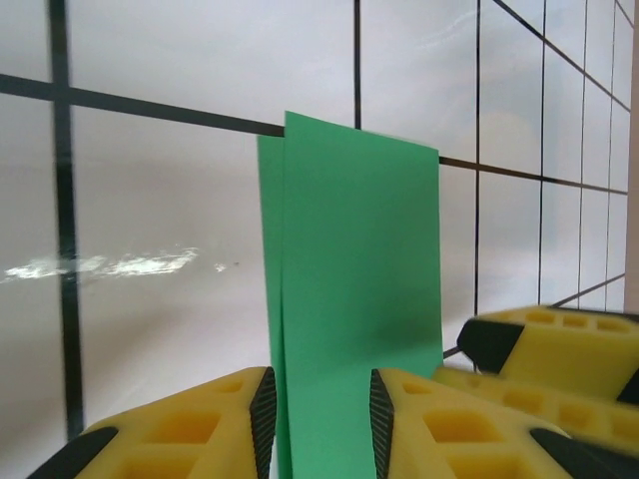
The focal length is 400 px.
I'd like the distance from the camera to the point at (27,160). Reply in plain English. The depth is 3 inches.
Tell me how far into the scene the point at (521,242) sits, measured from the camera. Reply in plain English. Estimated at 11 inches.
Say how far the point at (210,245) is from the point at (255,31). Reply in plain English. 3 inches
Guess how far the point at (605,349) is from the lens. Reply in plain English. Depth: 6 inches.
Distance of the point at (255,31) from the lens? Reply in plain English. About 5 inches from the camera.
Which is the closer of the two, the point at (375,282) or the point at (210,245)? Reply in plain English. Looks like the point at (210,245).
